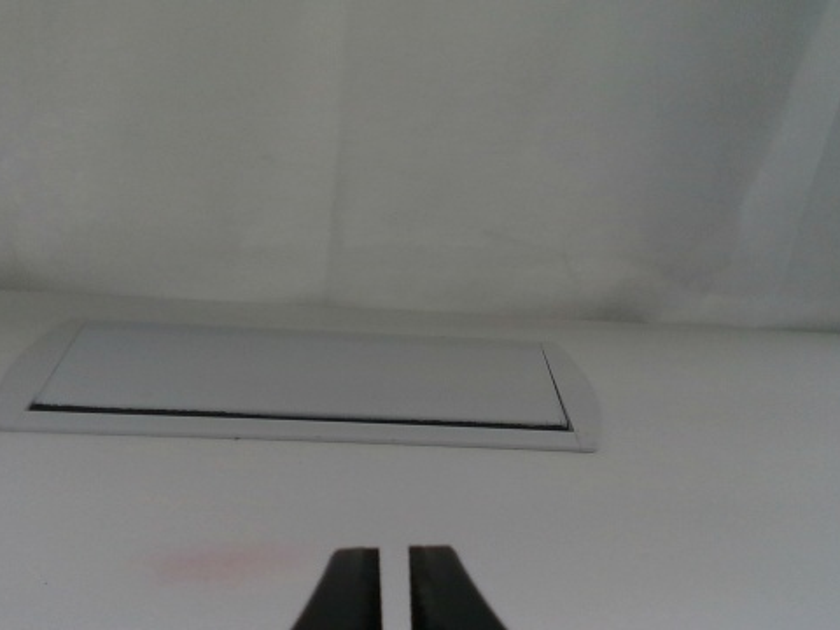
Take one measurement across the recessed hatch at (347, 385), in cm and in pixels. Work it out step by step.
Real span ≈ 34.5 cm
Endpoints: (9, 374), (591, 394)
Apparent span = √((591 − 9)² + (394 − 374)²) = 582 px
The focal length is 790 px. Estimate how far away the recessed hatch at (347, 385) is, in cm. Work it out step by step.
Depth = focal length × real span / apparent span = 790 × 34.5 / 582 = 46.8 cm
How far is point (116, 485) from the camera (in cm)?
38.4
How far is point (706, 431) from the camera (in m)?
0.473
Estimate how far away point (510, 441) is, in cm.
43.9
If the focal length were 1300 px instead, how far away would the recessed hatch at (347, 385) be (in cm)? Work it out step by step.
Depth = focal length × real span / apparent span = 1300 × 34.5 / 582 = 77.1 cm
